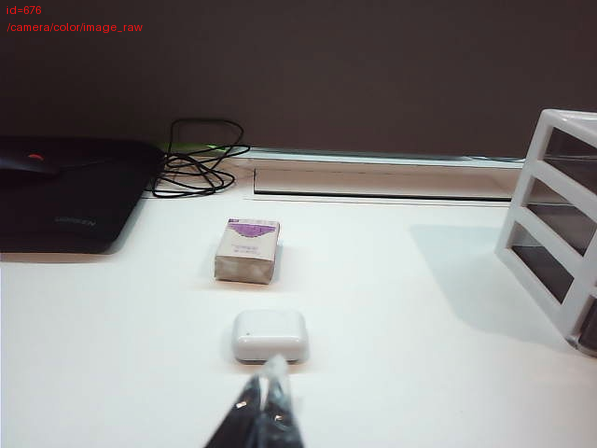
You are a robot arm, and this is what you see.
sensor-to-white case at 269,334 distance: 31.4 cm
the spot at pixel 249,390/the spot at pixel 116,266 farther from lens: The spot at pixel 116,266
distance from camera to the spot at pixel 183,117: 64.5 cm
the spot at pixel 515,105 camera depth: 67.8 cm
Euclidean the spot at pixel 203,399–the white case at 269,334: 6.2 cm
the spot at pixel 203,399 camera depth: 27.9 cm
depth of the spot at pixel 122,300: 35.7 cm
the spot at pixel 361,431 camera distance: 26.7 cm
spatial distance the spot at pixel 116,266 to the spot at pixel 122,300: 5.3 cm
